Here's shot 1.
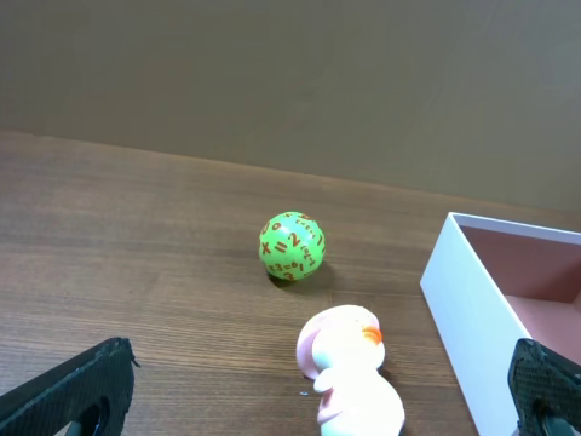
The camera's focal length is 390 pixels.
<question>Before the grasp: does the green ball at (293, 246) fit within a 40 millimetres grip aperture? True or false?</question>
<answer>false</answer>
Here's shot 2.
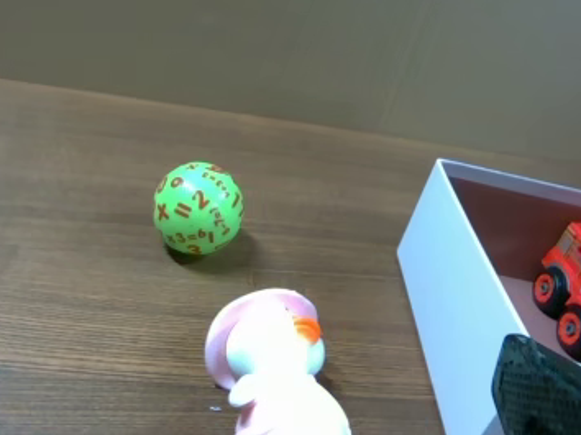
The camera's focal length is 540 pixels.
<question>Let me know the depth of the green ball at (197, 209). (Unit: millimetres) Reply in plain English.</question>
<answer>The range from the camera to the green ball at (197, 209) is 353 millimetres.</answer>
